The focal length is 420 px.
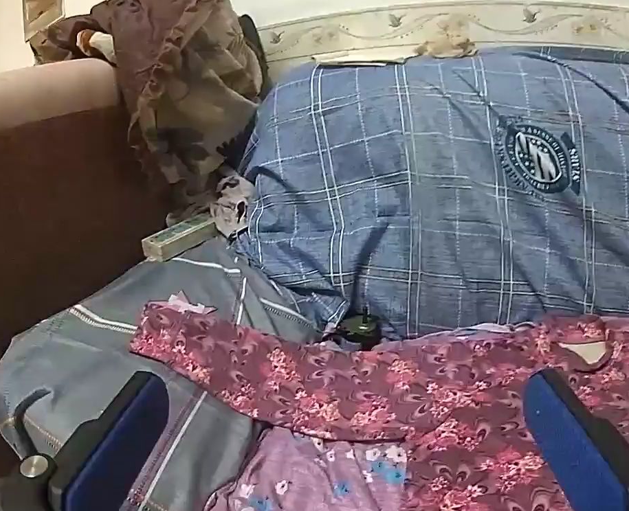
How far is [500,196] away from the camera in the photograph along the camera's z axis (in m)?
0.588

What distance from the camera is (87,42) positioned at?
60.1 cm

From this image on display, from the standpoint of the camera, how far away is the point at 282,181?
721 millimetres

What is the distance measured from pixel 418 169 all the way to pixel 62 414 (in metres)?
0.595

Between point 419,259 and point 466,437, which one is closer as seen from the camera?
point 466,437

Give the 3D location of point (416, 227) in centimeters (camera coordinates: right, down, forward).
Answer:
(15.8, -4.3, 64.4)

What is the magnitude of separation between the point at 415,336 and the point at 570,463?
0.605m

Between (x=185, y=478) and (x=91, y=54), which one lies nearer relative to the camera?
(x=185, y=478)

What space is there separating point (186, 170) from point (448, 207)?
1.582 ft

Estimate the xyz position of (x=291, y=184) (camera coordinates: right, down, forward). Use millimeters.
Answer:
(-39, -121, 716)

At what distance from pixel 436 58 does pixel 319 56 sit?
1.061 ft

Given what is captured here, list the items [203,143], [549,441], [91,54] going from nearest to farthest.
[549,441]
[91,54]
[203,143]

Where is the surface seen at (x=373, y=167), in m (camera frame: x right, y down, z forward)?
(0.095, -0.144, 0.675)

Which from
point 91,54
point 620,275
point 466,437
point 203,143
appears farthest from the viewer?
point 203,143

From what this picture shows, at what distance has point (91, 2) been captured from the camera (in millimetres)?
1102

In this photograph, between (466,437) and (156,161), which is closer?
(466,437)

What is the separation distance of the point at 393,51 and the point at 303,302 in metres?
0.577

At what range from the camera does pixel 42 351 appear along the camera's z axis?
17.67 inches

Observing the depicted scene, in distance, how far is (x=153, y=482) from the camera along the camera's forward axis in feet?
1.209

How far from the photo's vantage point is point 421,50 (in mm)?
762

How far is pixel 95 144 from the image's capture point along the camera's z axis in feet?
1.989

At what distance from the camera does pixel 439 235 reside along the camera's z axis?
24.69 inches

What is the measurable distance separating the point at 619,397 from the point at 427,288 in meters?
0.334
